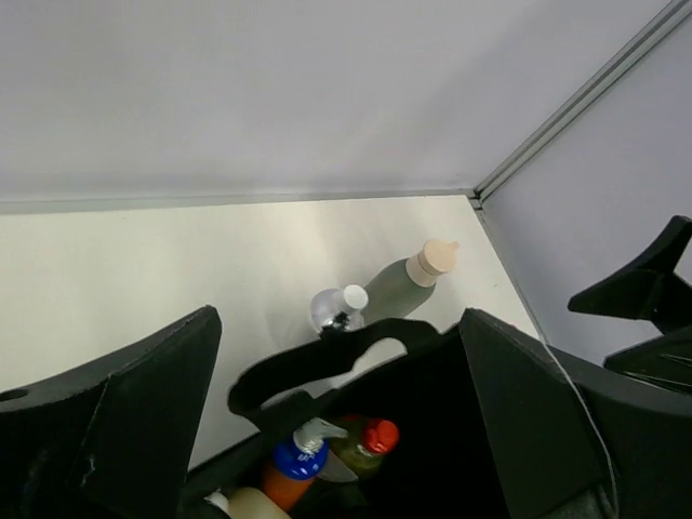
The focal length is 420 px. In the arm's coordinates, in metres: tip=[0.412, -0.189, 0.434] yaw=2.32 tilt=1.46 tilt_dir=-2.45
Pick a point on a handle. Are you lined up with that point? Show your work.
Handle: pixel (328, 357)
Going straight down, the gripper lands at: (192, 465)
Gap right in the picture: about 0.071 m
Gap up in the picture: about 0.061 m
Picture right, in the arm's axes = (cos(yaw), sin(yaw)) = (cos(2.32), sin(2.32)) = (-0.681, 0.732)
Picture up, in the arm's axes = (-sin(yaw), cos(yaw)) = (-0.732, -0.681)
Move = gap right * picture right + gap up * picture up = 0.071 * (-0.681, 0.732) + 0.061 * (-0.732, -0.681) = (-0.093, 0.010) m
New position = tip + move = (0.412, -0.189) + (-0.093, 0.010) = (0.319, -0.179) m
Distance to move = sqrt((-0.093)^2 + 0.010^2) = 0.094 m
Lined up (within 0.02 m)? 0.094 >= 0.02, so no
